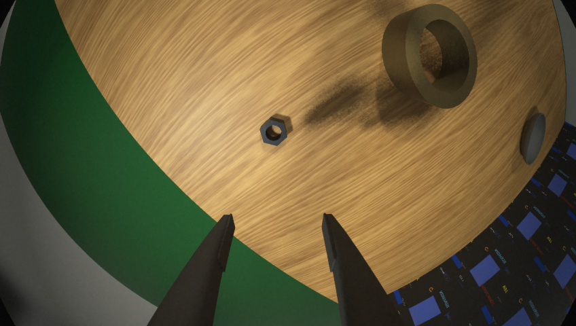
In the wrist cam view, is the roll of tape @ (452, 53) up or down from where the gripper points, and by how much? up: 13.0 cm
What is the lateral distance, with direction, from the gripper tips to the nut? left: 1.0 cm
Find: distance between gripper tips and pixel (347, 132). 14.1 cm
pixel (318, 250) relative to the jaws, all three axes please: right: 6.0 cm, down: 18.4 cm and forward: 11.3 cm
